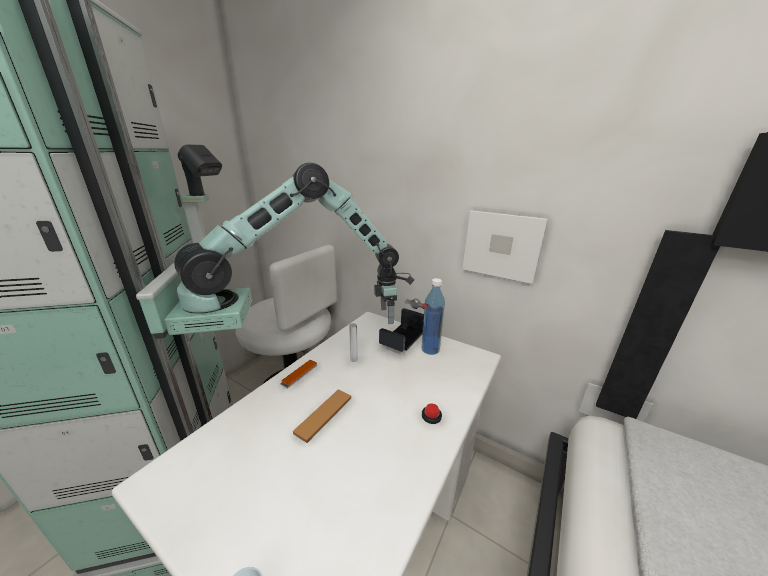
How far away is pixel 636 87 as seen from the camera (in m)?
0.847

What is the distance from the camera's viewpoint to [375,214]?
4.763 feet

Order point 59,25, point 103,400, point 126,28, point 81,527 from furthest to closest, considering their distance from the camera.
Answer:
point 81,527 → point 126,28 → point 103,400 → point 59,25

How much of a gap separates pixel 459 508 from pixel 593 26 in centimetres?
177.0

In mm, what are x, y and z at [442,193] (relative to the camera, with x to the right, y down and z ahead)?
(239, -387, 1243)

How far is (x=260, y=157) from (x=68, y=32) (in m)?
1.153

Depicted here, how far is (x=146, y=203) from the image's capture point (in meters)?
0.789

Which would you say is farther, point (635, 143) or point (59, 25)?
point (635, 143)

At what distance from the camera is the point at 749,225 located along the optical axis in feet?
2.521

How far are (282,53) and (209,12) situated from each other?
0.471 meters

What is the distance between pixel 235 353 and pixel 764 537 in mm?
2351

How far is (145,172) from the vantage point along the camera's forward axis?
33.63 inches

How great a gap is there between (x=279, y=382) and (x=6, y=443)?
627mm

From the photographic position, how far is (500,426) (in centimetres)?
148.4

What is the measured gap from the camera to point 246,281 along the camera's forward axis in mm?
2028

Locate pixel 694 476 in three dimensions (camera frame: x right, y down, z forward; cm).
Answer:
(84.8, 51.5, 83.0)

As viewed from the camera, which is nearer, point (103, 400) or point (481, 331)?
point (103, 400)

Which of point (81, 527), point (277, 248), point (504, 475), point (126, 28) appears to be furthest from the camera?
point (277, 248)

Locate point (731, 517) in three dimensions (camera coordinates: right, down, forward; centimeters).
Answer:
(84.3, 55.7, 73.7)

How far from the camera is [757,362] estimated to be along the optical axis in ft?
2.977

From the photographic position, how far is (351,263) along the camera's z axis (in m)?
1.641

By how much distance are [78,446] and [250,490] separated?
0.512 m

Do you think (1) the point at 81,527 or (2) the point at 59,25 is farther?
(1) the point at 81,527
